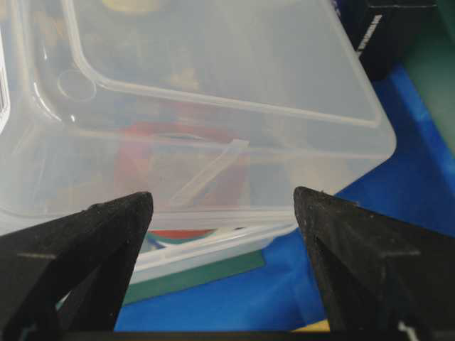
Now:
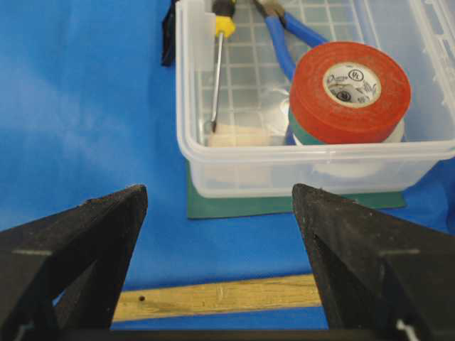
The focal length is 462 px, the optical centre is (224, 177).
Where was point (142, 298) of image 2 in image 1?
out of view
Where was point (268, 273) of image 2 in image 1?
out of view
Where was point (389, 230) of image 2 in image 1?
on the gripper
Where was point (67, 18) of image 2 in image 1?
out of view
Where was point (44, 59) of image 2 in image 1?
out of view
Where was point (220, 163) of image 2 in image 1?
hidden
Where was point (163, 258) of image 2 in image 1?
out of view
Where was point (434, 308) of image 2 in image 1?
on the gripper
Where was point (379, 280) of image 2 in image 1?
on the gripper
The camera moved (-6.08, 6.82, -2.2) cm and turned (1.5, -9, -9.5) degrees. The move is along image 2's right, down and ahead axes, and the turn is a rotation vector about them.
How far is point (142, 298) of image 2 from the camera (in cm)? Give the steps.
In image 1: out of view, so can't triangulate
Estimated depth ≈ 29.4 cm
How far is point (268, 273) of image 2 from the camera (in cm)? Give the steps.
In image 1: out of view, so can't triangulate
Estimated depth ≈ 31.2 cm
